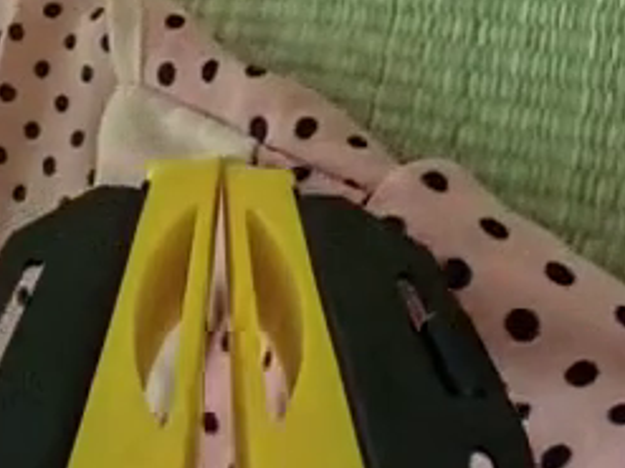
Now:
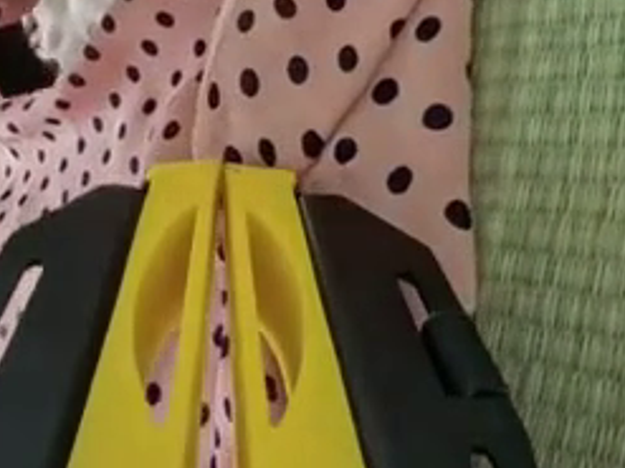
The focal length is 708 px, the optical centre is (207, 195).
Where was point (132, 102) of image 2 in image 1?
out of view
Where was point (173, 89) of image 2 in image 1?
out of view
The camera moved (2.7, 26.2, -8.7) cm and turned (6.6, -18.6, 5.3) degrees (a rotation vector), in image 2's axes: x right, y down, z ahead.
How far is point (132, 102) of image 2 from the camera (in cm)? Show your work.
Same point in image 1: out of view, so can't triangulate
Depth ≈ 29.3 cm
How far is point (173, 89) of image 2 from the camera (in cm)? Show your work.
Same point in image 1: out of view, so can't triangulate
Depth ≈ 27.7 cm
